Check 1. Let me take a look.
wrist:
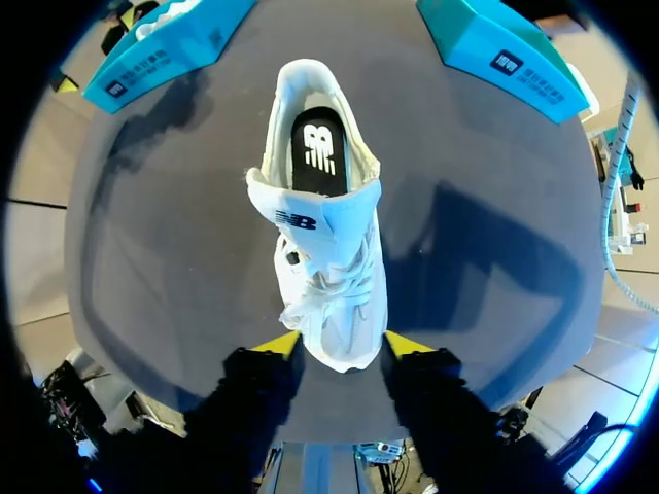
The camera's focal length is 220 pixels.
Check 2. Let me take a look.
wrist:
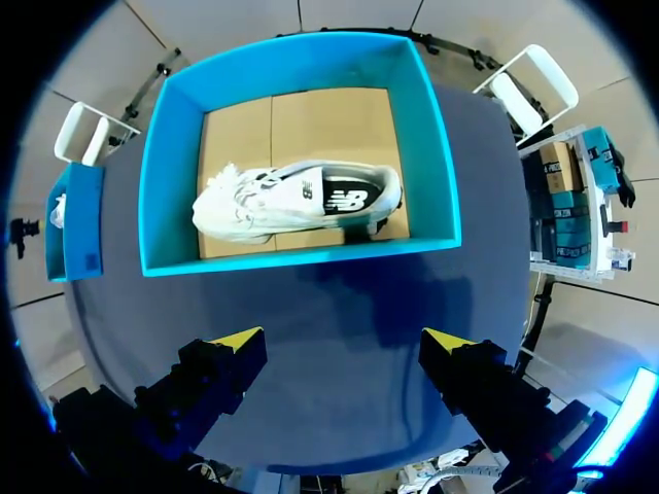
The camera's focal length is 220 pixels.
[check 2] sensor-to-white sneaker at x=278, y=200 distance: 9 inches
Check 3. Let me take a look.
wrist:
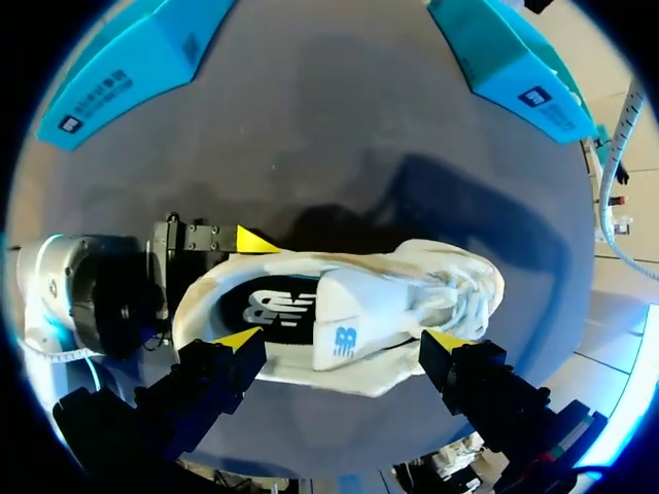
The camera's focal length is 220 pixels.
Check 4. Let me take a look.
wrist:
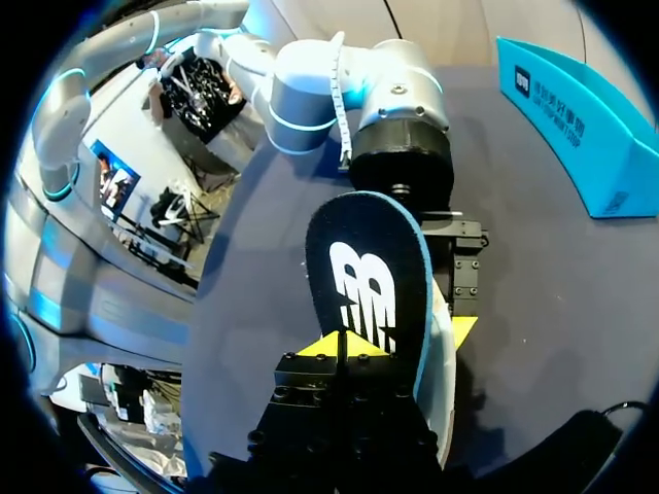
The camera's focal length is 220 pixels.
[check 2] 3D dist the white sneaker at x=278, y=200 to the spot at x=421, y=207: 7 inches
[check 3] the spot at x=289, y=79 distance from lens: 7 inches
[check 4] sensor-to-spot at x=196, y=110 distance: 33 inches
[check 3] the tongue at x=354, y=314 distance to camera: 5 inches
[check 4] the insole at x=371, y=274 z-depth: 3 inches
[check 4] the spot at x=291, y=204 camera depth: 13 inches
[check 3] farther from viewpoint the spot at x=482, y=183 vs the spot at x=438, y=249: The spot at x=482, y=183
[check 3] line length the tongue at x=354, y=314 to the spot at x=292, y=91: 9 inches
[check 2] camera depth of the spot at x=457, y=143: 13 inches
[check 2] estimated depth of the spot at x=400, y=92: 10 inches
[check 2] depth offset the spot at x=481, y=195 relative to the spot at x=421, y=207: 3 inches
